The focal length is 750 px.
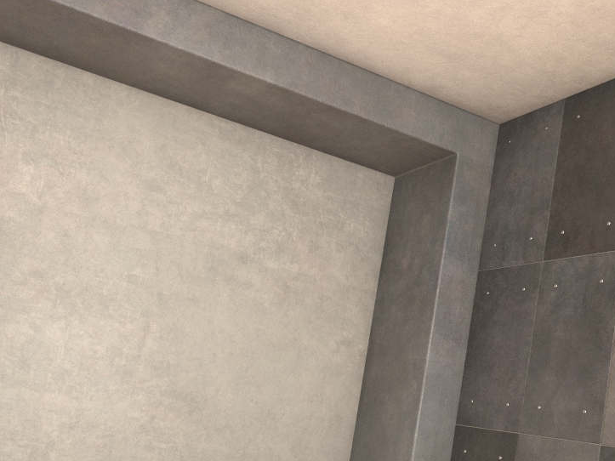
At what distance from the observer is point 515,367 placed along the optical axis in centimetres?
439

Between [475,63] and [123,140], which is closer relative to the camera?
[475,63]

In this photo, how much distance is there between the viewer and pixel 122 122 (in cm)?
480

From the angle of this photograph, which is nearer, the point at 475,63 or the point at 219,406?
the point at 475,63

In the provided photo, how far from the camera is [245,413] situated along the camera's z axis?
16.0 feet

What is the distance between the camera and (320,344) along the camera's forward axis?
5201 millimetres

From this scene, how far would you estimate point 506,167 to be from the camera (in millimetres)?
5010

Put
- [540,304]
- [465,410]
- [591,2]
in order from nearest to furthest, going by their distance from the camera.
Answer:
[591,2] < [540,304] < [465,410]

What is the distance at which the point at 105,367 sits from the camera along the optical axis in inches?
178

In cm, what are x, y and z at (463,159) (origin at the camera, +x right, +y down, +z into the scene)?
(102, -46, 503)

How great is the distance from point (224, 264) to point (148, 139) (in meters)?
0.93

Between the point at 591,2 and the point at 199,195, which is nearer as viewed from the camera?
the point at 591,2

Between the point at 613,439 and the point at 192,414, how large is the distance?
8.23 feet

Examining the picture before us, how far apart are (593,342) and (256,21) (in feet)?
8.42

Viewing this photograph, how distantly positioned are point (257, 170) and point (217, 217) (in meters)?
0.44

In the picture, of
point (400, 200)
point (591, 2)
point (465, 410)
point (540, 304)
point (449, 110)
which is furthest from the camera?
point (400, 200)

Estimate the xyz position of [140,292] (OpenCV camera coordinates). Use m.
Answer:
(-1.05, 0.39, 4.69)

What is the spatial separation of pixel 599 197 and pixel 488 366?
1189 millimetres

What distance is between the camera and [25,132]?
4529 millimetres

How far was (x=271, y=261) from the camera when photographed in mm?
5123

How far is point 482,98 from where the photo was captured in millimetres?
4889

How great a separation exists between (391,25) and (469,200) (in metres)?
1.34

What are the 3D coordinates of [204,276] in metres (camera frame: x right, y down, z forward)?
(-0.67, 0.30, 4.89)
